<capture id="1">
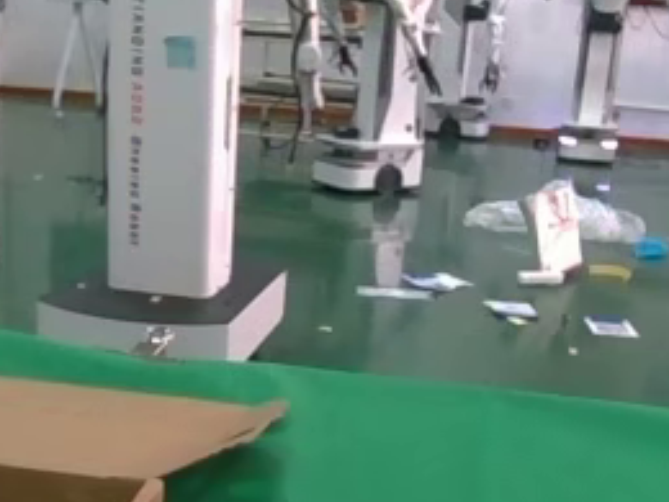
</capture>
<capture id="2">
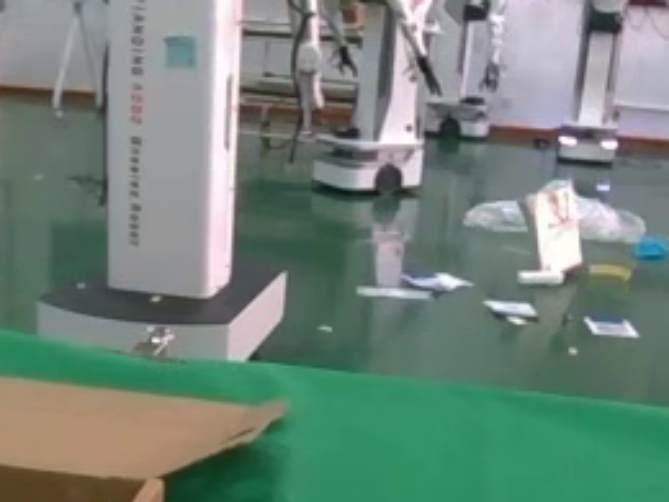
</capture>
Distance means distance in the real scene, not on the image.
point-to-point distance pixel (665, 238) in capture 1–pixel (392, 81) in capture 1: 1.53 m
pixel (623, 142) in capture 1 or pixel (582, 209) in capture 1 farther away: pixel (623, 142) in capture 1
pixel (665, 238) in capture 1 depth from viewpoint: 4.90 m
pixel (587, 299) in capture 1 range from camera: 3.79 m
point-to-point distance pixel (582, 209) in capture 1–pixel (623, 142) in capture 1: 1.77 m
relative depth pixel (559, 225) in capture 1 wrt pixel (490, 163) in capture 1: -2.14 m
